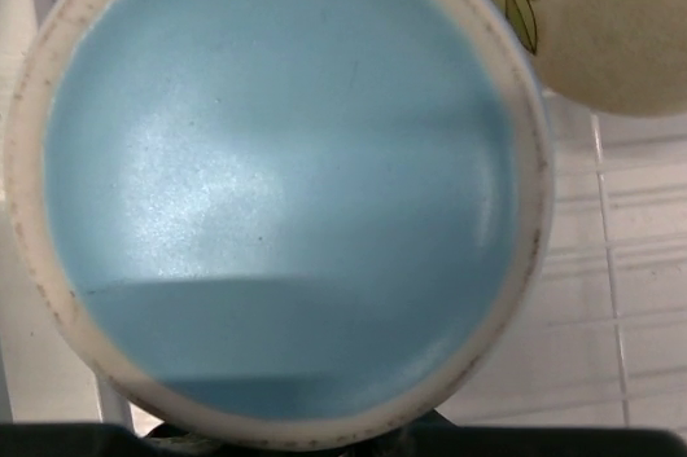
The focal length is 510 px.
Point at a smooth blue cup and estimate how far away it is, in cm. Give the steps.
Position in the image: (280, 184)
Endpoints: (9, 208), (550, 208)
Span in the image = 550 - 9 = 541 px
Physical span ≈ 7.7 cm
Distance from the camera = focal length × physical span / span in the image = 510 × 7.7 / 541 = 7.3 cm
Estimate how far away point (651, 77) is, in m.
0.144
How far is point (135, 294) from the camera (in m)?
0.072
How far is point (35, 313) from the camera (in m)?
0.203
